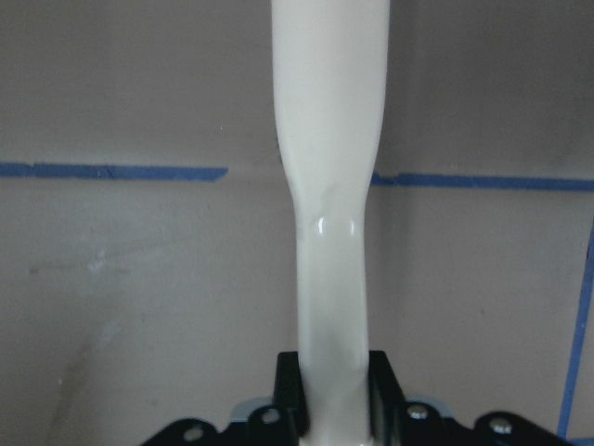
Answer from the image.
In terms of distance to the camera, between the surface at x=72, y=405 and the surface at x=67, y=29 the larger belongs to the surface at x=72, y=405.
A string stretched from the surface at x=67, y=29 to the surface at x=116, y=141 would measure 7.9 centimetres.
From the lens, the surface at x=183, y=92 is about 30.5 centimetres away.
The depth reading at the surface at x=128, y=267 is 32.3 centimetres.
